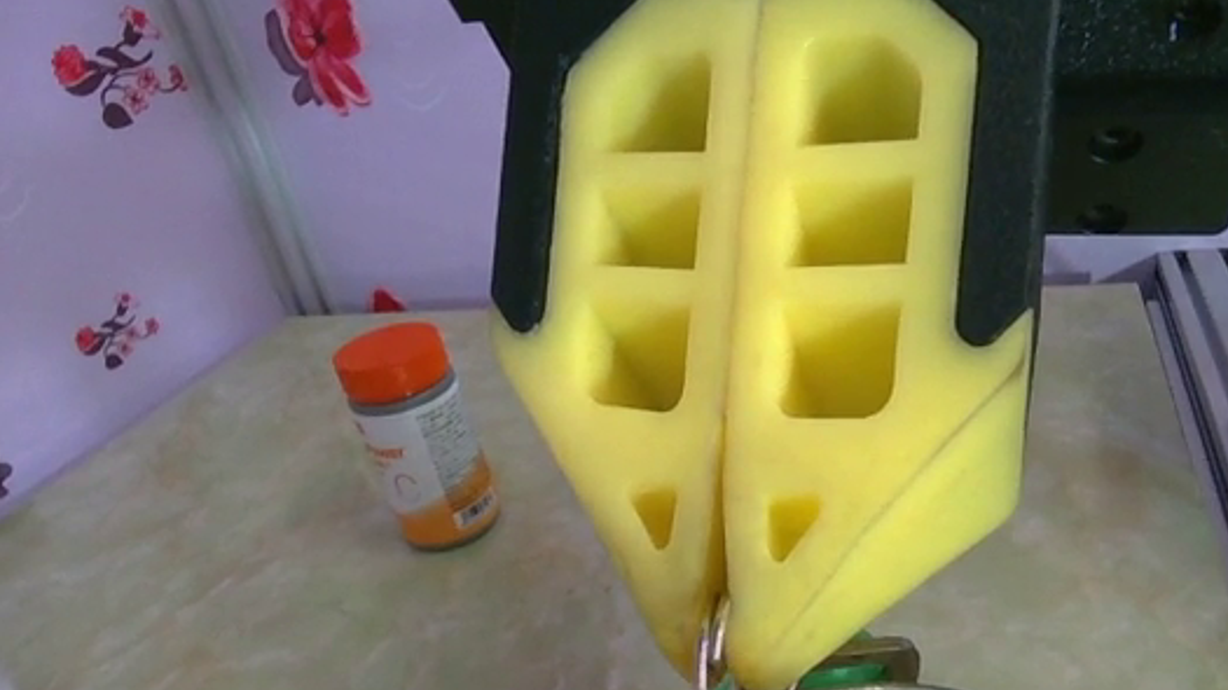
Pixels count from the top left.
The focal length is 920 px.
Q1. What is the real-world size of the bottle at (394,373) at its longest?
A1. ~11.6 cm.

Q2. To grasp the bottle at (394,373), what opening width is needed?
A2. ~5.1 cm.

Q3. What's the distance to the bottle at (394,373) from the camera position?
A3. ~42.8 cm.

